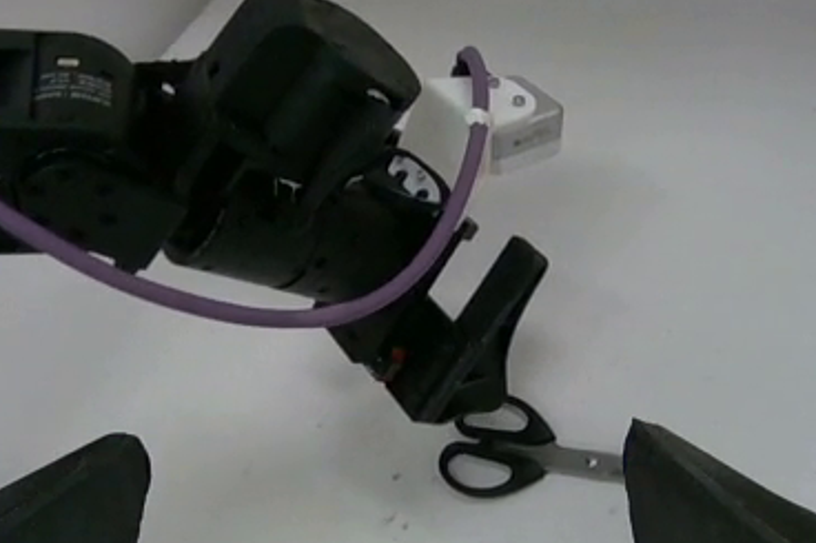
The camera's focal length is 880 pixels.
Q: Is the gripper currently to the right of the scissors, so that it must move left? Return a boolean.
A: False
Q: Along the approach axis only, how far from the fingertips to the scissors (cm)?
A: Approximately 18.3 cm
